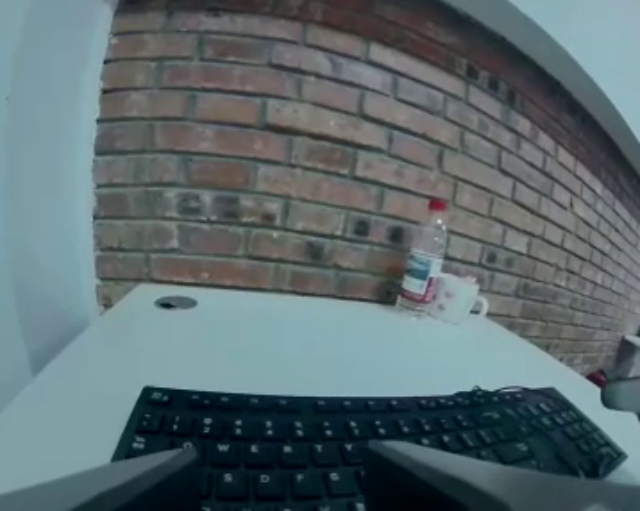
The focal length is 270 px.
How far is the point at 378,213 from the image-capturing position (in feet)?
1.782

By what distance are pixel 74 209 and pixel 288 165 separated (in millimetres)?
374

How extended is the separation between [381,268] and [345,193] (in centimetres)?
16.7

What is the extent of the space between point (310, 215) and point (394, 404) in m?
0.381

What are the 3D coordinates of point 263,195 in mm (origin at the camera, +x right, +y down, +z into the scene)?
(-97, -108, 479)

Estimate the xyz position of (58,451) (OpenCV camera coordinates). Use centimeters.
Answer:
(-16.2, 11.4, 9.0)

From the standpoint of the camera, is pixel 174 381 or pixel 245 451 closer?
pixel 245 451

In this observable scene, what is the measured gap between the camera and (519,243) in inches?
26.25

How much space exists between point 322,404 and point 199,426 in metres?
0.085

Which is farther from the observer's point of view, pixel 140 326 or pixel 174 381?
pixel 140 326

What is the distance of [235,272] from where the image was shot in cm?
48.2

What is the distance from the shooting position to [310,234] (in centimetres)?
51.2

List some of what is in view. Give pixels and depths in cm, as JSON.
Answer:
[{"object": "keyboard", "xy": [412, 426], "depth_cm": 16.3}]

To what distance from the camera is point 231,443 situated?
118 mm

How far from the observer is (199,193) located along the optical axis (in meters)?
0.447

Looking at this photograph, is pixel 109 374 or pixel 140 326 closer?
pixel 109 374

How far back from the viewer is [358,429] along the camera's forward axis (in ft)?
0.494

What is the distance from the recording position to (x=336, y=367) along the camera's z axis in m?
0.278
